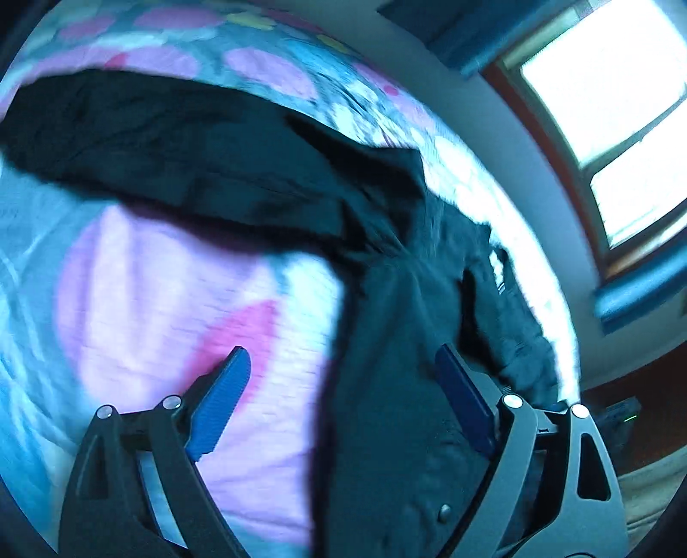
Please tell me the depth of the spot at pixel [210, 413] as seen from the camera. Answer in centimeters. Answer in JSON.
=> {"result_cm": 6.9}
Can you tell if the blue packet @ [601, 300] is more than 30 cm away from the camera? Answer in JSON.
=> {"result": null}
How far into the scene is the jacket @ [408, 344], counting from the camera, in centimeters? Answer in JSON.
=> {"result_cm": 16.5}
